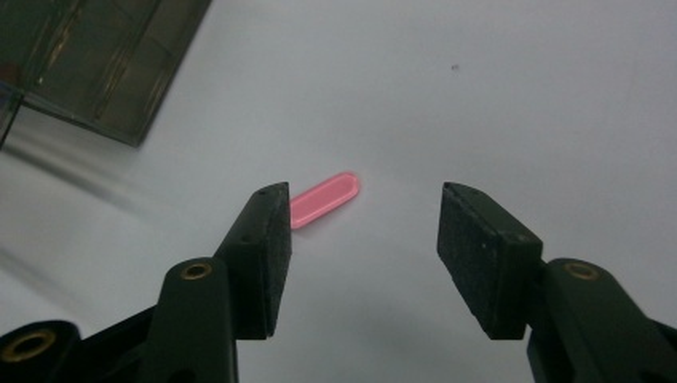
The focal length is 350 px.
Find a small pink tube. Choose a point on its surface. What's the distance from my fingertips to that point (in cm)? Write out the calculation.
Where the fingertips would meet: pixel (365, 211), depth ~ 11.2 cm
Small pink tube: pixel (337, 190), depth ~ 18.4 cm
Forward = object depth - fingertip depth = 18.4 - 11.2 = 7.2 cm
Right of the fingertips ~ -0.9 cm
Down from the fingertips ~ -0.7 cm
Total distance = sqrt(forward**2 + right**2 + down**2) = sqrt(7.2**2 + (-0.9)**2 + (-0.7)**2) = 7.3 cm
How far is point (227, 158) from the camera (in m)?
0.210
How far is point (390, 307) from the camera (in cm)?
17.0
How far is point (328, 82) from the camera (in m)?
0.206
